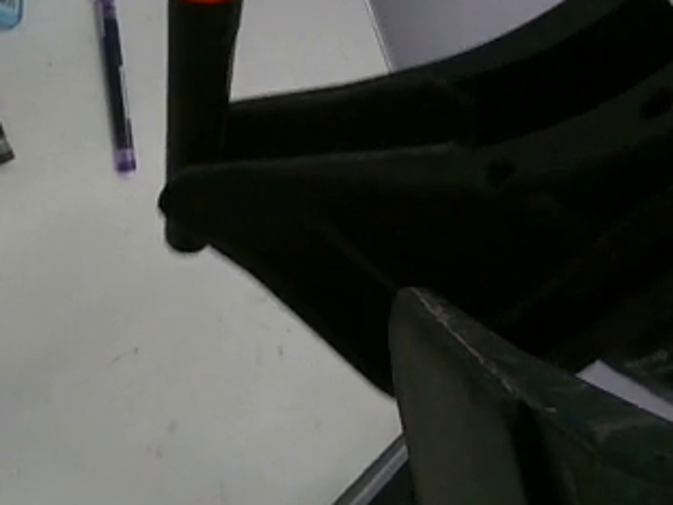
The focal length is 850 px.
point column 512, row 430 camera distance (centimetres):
9.2
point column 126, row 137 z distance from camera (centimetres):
45.0
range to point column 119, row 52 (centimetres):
45.4
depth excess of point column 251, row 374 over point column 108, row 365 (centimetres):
8.2
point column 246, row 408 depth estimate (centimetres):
50.7
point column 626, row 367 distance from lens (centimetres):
21.8
